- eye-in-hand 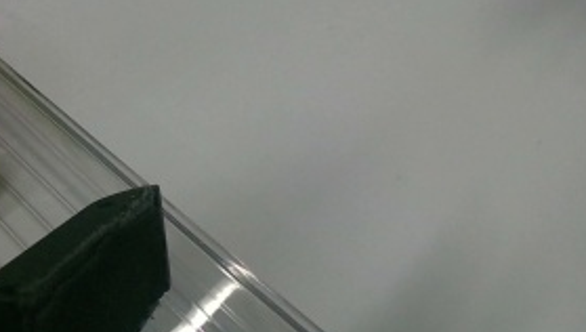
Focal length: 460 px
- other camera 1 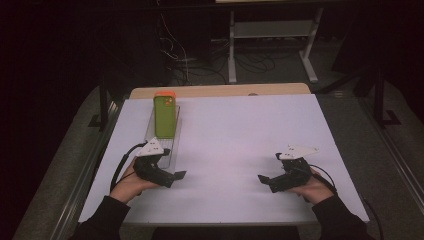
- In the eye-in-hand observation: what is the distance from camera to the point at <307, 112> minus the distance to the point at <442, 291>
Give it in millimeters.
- 53 millimeters
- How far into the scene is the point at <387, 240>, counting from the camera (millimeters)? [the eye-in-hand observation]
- 172 millimeters
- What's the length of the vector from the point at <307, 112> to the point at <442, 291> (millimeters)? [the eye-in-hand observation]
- 99 millimeters
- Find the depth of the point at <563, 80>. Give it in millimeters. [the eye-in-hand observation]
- 224 millimeters
